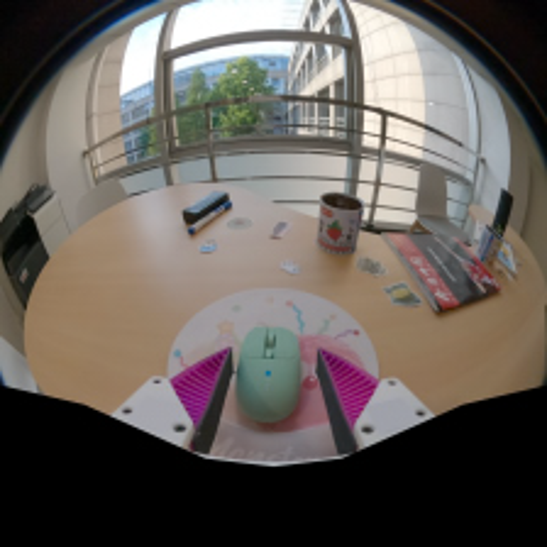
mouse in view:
Y
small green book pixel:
Can't see any small green book
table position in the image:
(147,294)
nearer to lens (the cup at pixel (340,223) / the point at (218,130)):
The cup at pixel (340,223)
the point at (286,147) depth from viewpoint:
1432 mm
